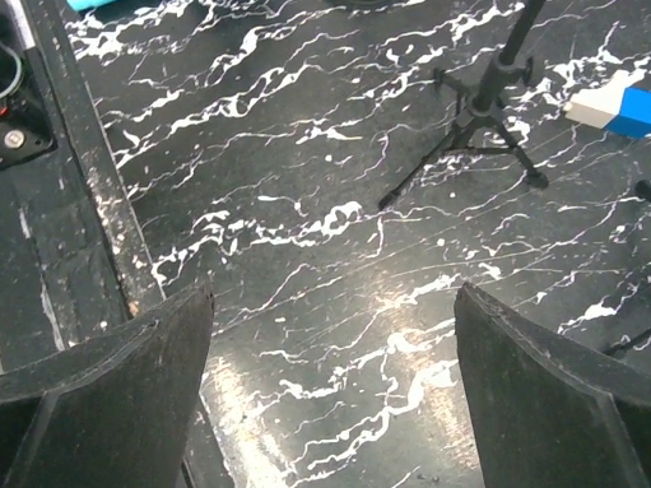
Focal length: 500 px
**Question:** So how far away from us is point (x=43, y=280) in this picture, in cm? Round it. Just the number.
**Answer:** 47

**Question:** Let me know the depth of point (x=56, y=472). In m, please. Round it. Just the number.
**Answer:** 0.07

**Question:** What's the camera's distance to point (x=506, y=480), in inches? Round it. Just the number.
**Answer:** 4

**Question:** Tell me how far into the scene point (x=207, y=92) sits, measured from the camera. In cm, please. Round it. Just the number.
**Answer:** 52

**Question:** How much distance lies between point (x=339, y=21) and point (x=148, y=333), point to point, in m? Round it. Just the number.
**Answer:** 0.50

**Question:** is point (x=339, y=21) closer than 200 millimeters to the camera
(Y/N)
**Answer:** N

